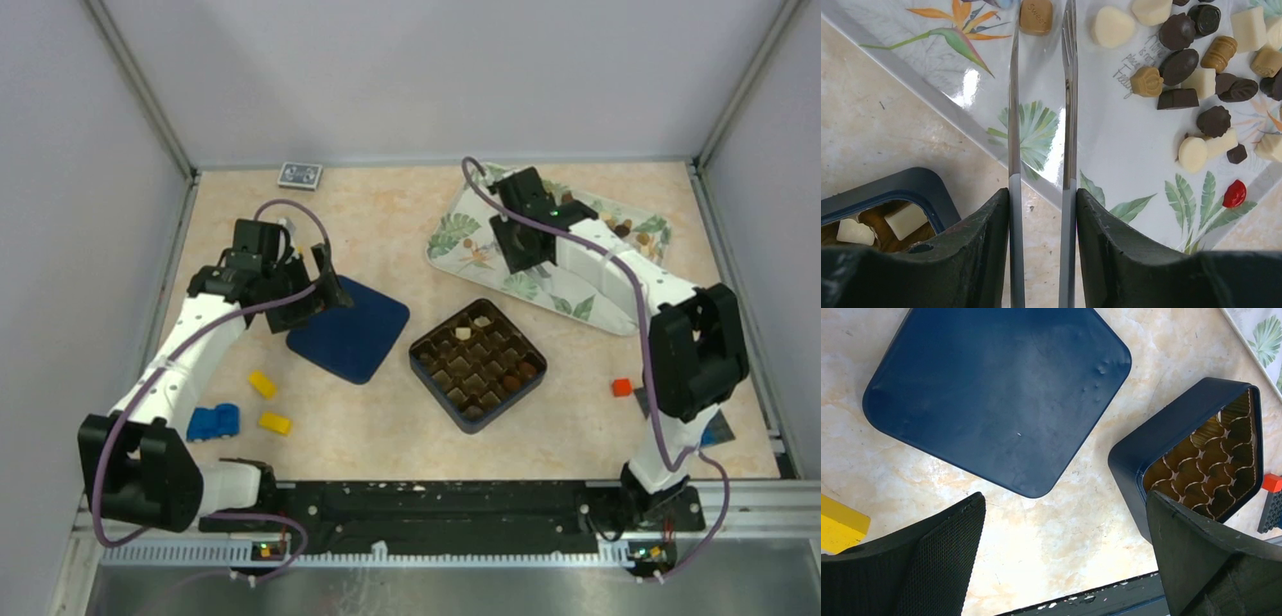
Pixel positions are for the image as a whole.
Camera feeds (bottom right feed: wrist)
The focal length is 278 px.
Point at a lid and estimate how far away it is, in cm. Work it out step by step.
Pixel: (995, 391)
Edges: (898, 329), (1098, 421)
Size in pixels = sqrt((1098 - 898)^2 + (421 - 329)^2) = 220 px
Real size: about 18.9 cm
Distance = focal length * real size / size in pixels = 278 * 18.9 / 220 = 23.9 cm
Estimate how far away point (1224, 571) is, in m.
0.075
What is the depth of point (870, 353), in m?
0.199
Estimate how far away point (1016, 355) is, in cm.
23.5
